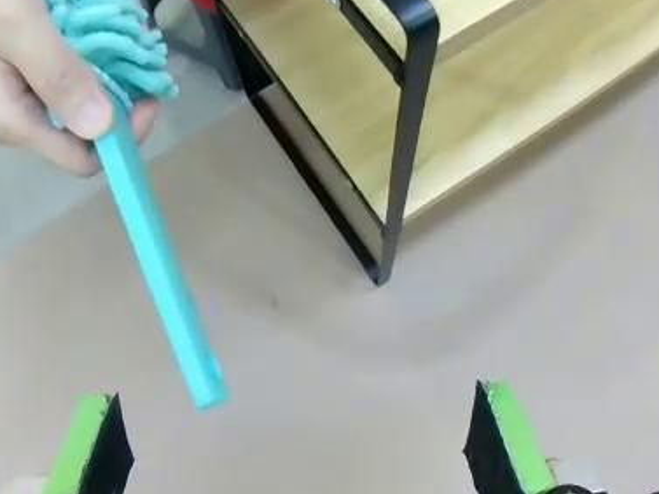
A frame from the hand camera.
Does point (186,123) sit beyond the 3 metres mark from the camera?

No

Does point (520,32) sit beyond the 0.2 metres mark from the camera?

Yes

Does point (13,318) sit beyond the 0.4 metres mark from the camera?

Yes

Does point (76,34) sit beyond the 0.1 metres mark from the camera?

Yes

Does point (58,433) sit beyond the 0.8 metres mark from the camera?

No

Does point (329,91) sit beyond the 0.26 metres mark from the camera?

Yes

